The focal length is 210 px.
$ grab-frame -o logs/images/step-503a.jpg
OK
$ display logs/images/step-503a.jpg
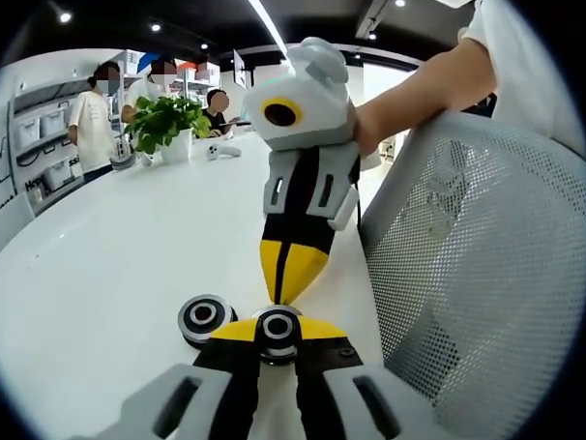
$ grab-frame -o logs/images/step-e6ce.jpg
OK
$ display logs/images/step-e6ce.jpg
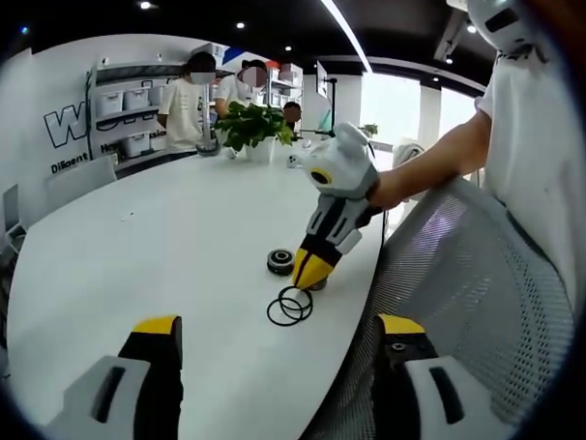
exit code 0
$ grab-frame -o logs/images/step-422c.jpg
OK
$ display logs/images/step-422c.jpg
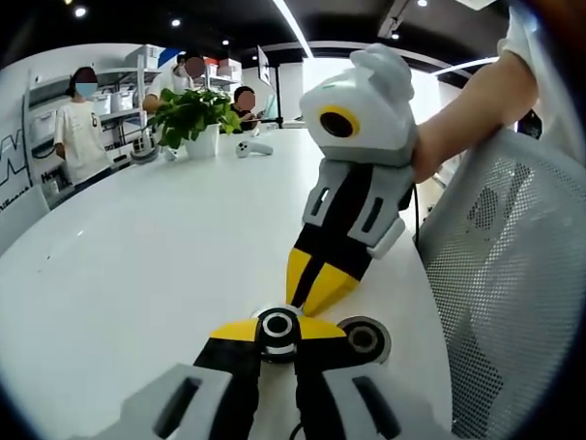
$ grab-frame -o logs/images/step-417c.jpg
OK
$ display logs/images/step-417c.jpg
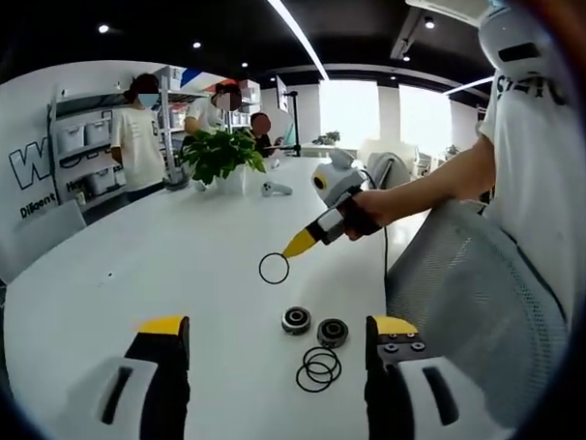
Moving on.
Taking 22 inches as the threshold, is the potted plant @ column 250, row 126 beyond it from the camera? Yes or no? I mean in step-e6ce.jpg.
yes

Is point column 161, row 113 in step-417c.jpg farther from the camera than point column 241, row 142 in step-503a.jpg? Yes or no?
yes

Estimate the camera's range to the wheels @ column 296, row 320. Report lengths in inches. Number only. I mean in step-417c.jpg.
10

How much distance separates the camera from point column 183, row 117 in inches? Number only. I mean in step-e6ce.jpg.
48

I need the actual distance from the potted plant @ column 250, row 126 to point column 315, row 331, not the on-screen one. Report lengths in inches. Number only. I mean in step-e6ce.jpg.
33

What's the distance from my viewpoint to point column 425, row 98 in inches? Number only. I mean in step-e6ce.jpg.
151

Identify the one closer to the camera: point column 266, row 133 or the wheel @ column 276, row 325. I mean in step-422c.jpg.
wheel @ column 276, row 325

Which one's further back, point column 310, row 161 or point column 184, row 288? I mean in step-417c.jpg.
point column 310, row 161

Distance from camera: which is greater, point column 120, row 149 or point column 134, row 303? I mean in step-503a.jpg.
point column 120, row 149

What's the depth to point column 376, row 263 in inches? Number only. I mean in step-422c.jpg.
8

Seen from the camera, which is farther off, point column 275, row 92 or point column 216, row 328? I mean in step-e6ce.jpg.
point column 275, row 92

